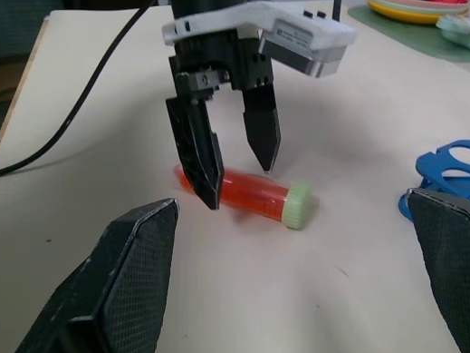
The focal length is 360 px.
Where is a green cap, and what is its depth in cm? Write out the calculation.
Pixel: (294, 214)
Opposite edges: (291, 227), (302, 183)
Span in the image = √((302 - 291)² + (227 - 183)²) = 45 px
True span ≈ 3.2 cm
Depth = focal length × true span / span in the image = 360 × 3.2 / 45 = 25.6 cm
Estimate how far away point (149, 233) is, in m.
0.08
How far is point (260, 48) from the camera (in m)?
0.20
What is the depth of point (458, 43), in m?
0.58
